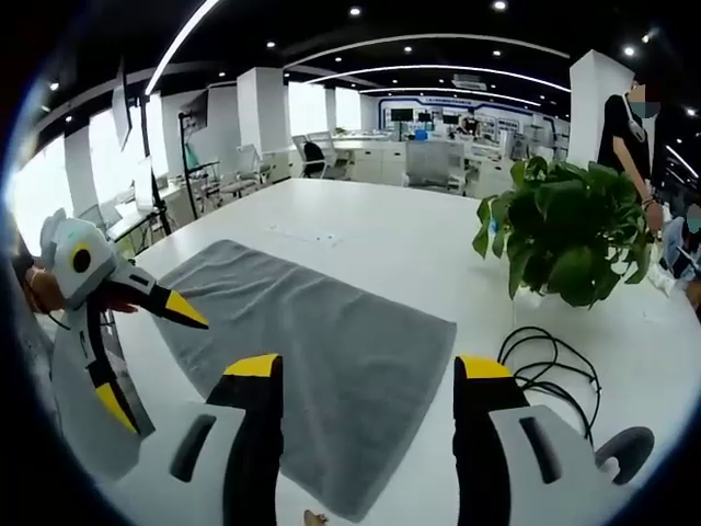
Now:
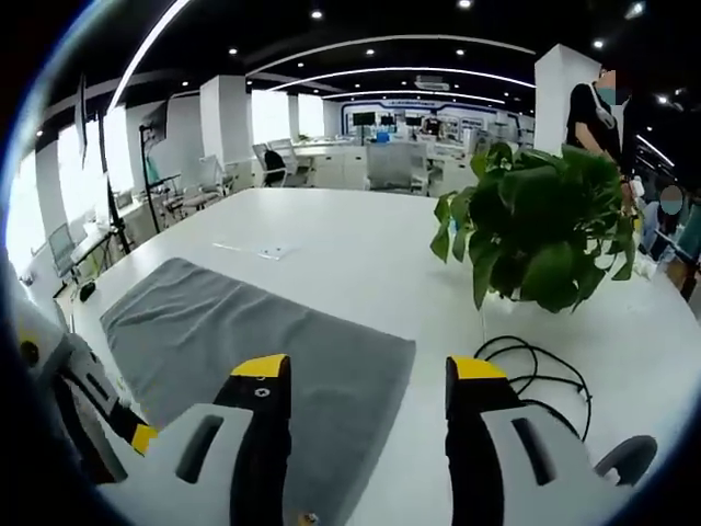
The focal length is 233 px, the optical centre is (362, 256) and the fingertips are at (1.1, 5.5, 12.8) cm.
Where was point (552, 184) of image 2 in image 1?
[579, 196]
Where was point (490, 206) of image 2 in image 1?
[527, 212]
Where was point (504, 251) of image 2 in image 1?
[535, 251]
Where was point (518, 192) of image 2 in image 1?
[550, 201]
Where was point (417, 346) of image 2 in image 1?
[458, 327]
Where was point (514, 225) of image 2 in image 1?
[545, 229]
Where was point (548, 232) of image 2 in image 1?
[573, 237]
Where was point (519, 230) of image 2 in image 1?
[549, 234]
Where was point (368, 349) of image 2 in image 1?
[415, 327]
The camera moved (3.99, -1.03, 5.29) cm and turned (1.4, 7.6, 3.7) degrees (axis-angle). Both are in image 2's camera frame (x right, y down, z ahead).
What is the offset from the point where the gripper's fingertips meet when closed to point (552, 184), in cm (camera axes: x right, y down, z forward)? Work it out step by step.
Same point in image 1: (579, 196)
Lens distortion: too large to triangulate
Depth by eye ≈ 19.6 cm
Right of the camera ≈ 22.4 cm
Down from the camera ≈ -8.4 cm
From the fingertips = (right, down, depth) - fingertips = (22.4, -8.4, 19.6) - (1.1, 5.5, 12.8) = (21.3, -13.9, 6.8) cm
Between the fingers? no
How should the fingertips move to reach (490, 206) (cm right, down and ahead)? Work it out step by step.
Same point in image 1: (527, 212)
Lens distortion: too large to triangulate
Depth by eye ≈ 29.0 cm
Right of the camera ≈ 18.1 cm
Down from the camera ≈ -7.1 cm
From the fingertips = (right, down, depth) - fingertips = (18.1, -7.1, 29.0) - (1.1, 5.5, 12.8) = (17.0, -12.6, 16.2) cm
Between the fingers? no
